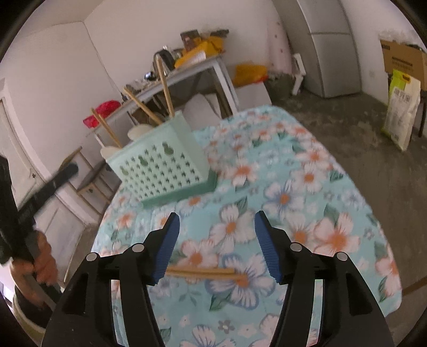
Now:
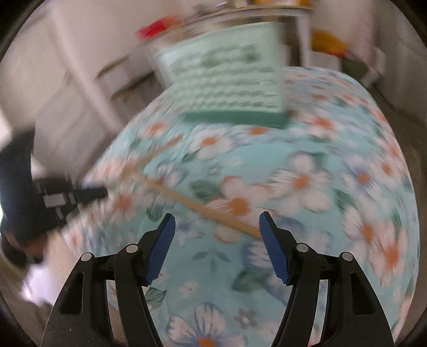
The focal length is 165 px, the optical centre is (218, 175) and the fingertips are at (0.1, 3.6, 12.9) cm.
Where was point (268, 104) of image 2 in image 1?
[195, 177]
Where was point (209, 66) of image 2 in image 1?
[144, 163]
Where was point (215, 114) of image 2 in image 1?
[163, 197]
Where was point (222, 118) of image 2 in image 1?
[169, 198]
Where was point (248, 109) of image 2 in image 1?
[184, 186]
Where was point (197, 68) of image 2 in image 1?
[137, 166]
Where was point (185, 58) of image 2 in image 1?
[126, 162]
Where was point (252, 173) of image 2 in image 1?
[198, 233]
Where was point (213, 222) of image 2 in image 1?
[183, 275]
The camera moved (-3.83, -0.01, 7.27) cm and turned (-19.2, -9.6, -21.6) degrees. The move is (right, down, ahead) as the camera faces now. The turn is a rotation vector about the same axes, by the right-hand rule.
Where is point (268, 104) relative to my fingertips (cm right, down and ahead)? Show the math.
In image 1: (195, 177)
Lens distortion: too large to triangulate
Estimated depth ≈ 18.1 cm
Right of the camera ≈ 6.1 cm
Down from the camera ≈ -8.7 cm
Offset = (right, down, depth) − fingertips = (6.1, -8.7, 18.1) − (0.1, 3.6, 12.9) = (6.0, -12.3, 5.2) cm
Between the fingers? no
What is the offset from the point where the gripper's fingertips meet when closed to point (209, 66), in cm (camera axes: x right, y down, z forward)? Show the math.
In image 1: (144, 163)
Lens distortion: too large to triangulate
Estimated depth ≈ 17.2 cm
Right of the camera ≈ -1.1 cm
Down from the camera ≈ -13.7 cm
Offset = (right, down, depth) − fingertips = (-1.1, -13.7, 17.2) − (0.1, 3.6, 12.9) = (-1.2, -17.3, 4.3) cm
Between the fingers? no
